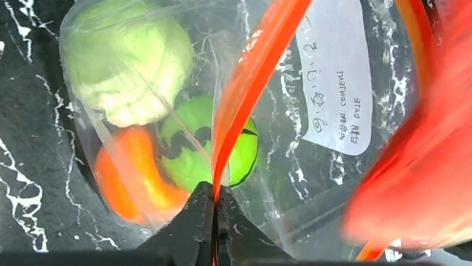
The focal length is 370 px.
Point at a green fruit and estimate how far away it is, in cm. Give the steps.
Location: (124, 51)
Edge pixels: (72, 21), (176, 93)
Span in pixels = sqrt((176 - 72)**2 + (93 - 21)**2) = 126 px
Actual span ~ 10.3 cm
Distance from the camera = focal length * actual span / span in pixels = 370 * 10.3 / 126 = 30.2 cm
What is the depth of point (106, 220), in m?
0.35
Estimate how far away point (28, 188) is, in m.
0.32
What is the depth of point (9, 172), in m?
0.31
